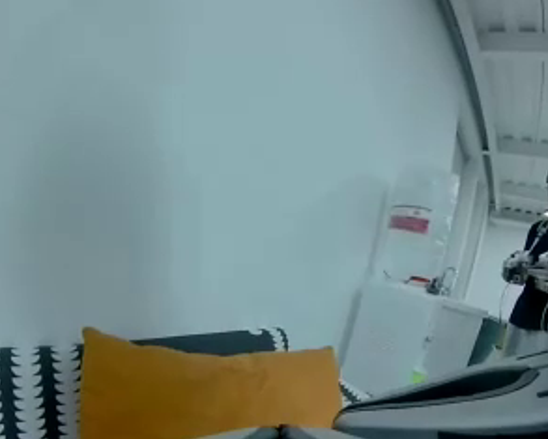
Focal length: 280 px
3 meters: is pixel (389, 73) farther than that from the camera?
Nope
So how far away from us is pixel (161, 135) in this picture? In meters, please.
That's 0.583 meters.
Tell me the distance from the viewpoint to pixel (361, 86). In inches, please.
That's 43.3 inches.
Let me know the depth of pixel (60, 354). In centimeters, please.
Roughly 40.5 centimeters.
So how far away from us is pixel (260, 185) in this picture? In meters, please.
Pixel (260, 185) sits about 0.790 meters away.
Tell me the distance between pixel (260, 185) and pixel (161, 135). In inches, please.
approx 11.7 inches
